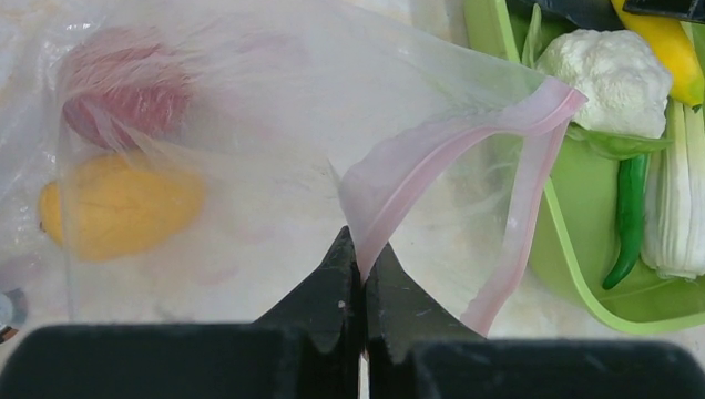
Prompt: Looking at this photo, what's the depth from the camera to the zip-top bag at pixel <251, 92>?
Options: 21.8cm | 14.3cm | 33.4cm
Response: 33.4cm

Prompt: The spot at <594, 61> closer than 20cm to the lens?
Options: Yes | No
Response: No

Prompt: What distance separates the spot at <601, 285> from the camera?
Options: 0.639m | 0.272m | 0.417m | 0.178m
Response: 0.417m

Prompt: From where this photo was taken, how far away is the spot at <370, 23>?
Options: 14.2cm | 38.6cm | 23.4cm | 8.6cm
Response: 38.6cm

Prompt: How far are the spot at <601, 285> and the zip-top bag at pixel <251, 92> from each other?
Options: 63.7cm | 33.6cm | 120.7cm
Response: 33.6cm

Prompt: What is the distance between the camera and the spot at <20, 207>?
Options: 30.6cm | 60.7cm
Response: 30.6cm

